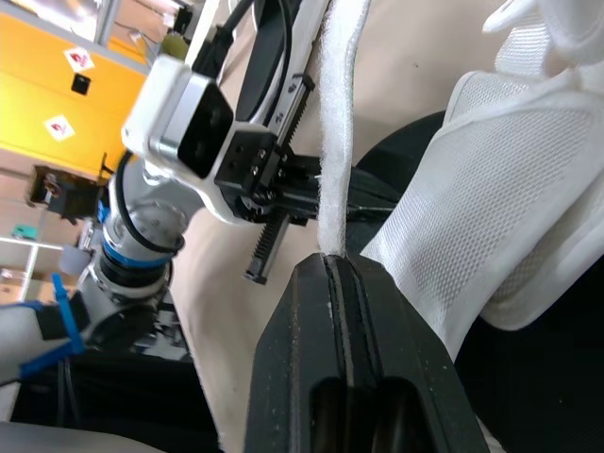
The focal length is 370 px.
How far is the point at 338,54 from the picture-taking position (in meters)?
0.082

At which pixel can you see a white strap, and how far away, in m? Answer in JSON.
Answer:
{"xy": [336, 123], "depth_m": 0.089}

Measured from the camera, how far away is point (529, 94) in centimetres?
11.8

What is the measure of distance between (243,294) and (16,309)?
0.208m

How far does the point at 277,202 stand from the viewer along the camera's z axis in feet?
0.688

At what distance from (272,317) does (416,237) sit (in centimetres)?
7.1

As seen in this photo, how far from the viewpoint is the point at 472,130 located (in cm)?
13.1

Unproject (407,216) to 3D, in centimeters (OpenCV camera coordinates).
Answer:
(3.8, -0.4, 13.4)

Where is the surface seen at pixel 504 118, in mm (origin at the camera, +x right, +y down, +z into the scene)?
(67, -36, 121)

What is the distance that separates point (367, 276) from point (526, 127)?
0.079 meters

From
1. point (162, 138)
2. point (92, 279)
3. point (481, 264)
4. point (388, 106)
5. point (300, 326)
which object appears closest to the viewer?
point (300, 326)

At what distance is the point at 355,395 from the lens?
0.056m

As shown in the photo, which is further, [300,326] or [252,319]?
[252,319]

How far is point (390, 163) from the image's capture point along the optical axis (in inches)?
7.69

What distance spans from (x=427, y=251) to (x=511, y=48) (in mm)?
97

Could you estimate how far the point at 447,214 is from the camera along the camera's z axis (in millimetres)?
118

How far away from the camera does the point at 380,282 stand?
73 mm

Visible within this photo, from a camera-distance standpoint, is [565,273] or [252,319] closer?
[565,273]
